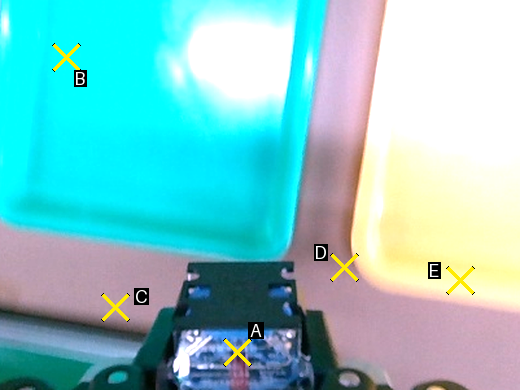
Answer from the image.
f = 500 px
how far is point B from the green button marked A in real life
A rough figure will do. about 14 in
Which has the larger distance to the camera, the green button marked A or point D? point D
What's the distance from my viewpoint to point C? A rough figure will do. about 18 in
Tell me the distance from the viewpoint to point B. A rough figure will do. about 16 in
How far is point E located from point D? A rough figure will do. about 4 in
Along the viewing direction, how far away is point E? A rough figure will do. about 16 in
